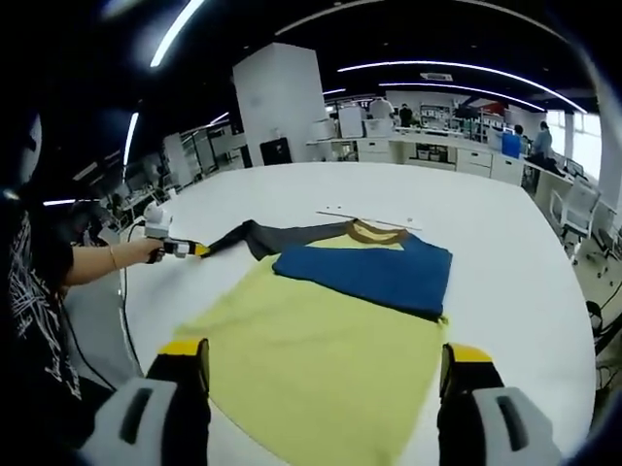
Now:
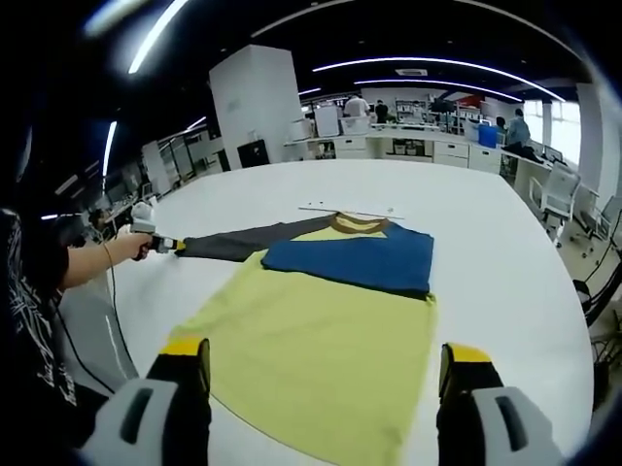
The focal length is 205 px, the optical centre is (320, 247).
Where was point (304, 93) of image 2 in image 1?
[328, 93]
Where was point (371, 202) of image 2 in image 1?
[391, 210]
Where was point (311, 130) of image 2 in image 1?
[334, 130]
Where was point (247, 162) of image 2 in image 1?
[269, 159]
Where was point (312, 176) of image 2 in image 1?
[332, 178]
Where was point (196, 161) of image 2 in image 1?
[219, 155]
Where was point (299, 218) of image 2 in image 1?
[316, 223]
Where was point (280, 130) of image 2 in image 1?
[303, 129]
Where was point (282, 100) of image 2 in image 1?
[305, 99]
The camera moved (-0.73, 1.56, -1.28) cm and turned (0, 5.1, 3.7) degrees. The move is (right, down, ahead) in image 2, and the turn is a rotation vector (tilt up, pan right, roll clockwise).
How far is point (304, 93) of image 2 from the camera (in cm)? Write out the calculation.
In image 1: (328, 93)
Lens distortion: too large to triangulate
Depth ≈ 484.3 cm
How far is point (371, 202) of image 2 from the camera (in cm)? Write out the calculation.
In image 1: (391, 210)
Lens distortion: small
Without the rotation = (391, 210) rotated by (0, -5.1, -3.7) degrees = (369, 207)
Shift in y = 207 − 202 = 5 px, too small to triangulate
Depth ≈ 54.2 cm
